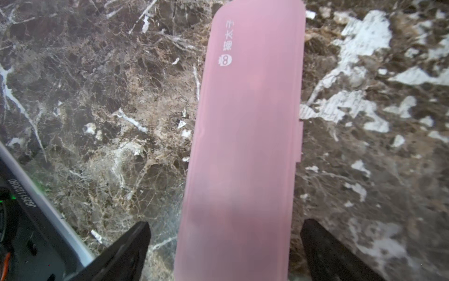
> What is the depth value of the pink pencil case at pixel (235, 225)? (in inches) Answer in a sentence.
By my estimate, the pink pencil case at pixel (235, 225) is 4.3 in from the camera.
